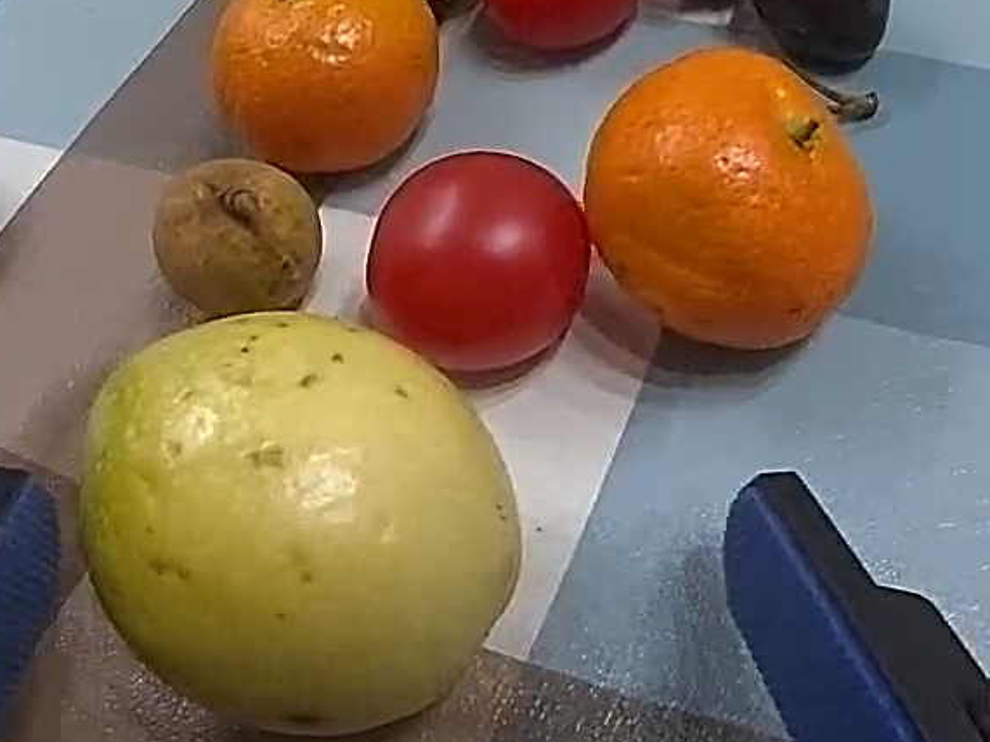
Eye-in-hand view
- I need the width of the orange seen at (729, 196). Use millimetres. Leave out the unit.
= 45
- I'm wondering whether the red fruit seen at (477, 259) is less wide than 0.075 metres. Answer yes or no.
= yes
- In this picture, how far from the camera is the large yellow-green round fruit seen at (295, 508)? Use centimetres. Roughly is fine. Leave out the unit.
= 11
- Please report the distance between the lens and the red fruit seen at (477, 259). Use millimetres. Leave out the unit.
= 159
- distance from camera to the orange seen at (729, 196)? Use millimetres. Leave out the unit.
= 142
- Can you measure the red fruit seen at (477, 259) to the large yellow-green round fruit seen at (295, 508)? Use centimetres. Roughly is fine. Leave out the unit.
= 6
